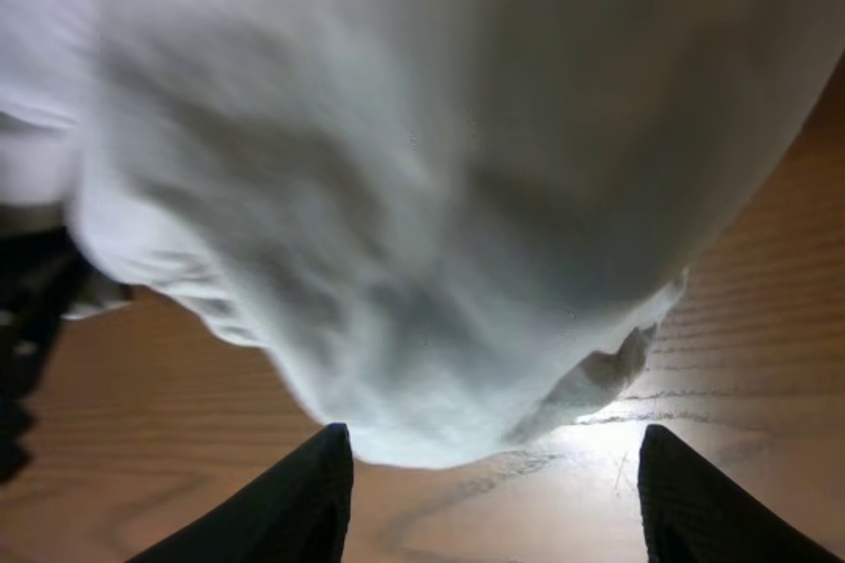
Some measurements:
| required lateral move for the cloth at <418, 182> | left |
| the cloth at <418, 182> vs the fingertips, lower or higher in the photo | higher |
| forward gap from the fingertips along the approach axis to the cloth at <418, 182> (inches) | 1.2 |
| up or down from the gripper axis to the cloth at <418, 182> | up |
